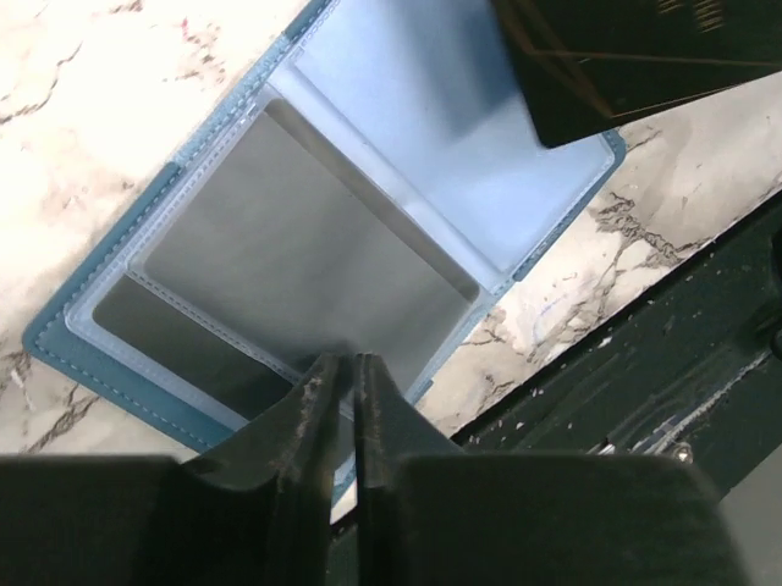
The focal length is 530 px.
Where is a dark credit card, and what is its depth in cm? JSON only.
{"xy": [648, 50], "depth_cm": 11.0}
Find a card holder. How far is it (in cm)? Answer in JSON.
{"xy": [427, 136], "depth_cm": 15.6}
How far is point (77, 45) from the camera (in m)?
0.120
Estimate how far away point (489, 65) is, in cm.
15.8
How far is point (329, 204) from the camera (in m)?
0.150
